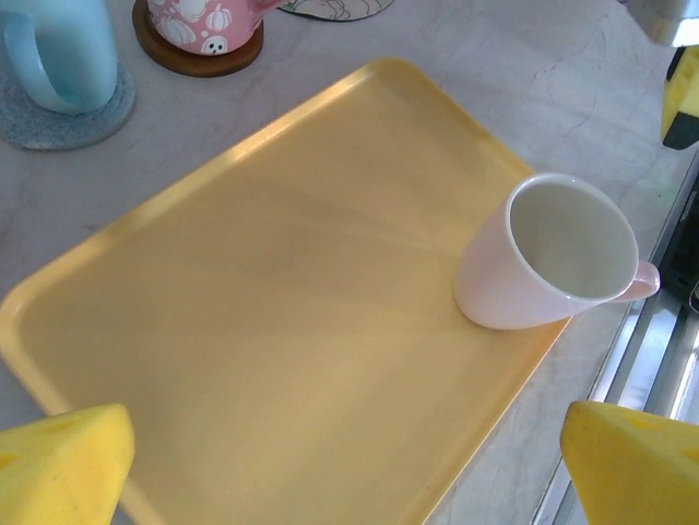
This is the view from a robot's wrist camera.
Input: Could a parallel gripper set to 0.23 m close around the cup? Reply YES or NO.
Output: YES
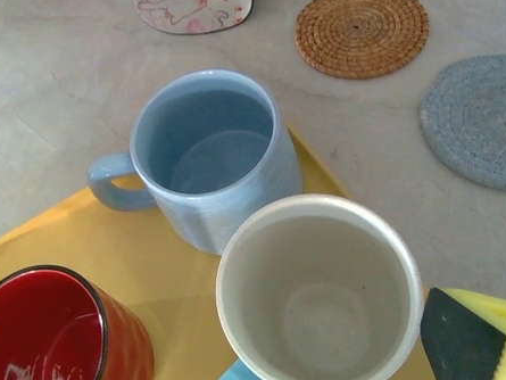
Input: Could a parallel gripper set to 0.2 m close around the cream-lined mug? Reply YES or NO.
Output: YES
